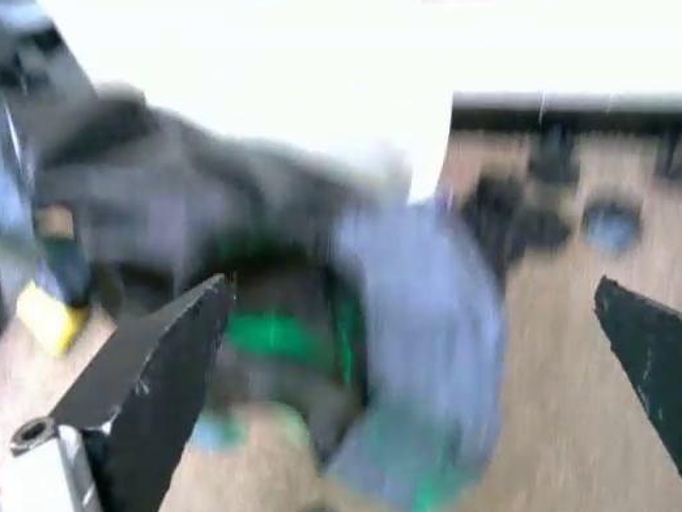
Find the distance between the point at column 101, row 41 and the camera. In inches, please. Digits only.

29.7

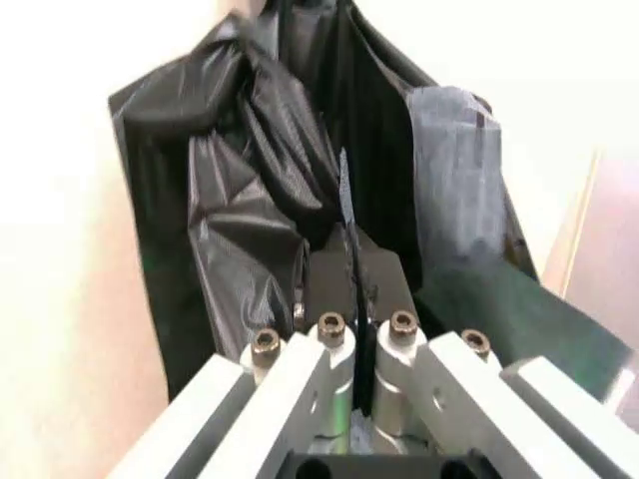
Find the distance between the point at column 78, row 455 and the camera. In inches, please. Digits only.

11.4

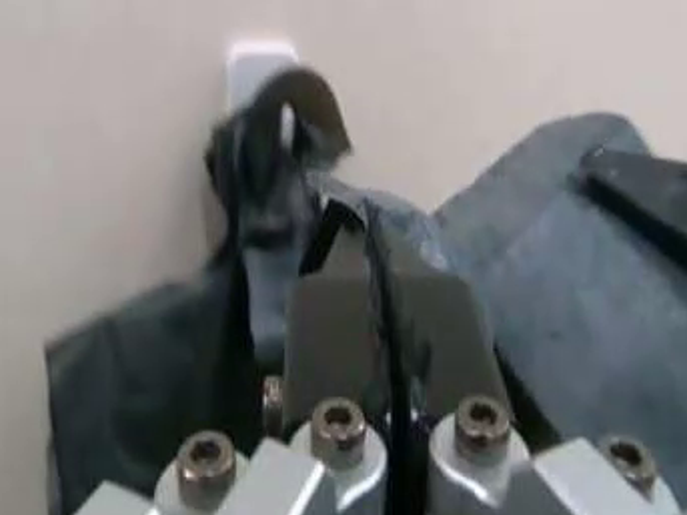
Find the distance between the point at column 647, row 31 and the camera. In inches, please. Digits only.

24.5

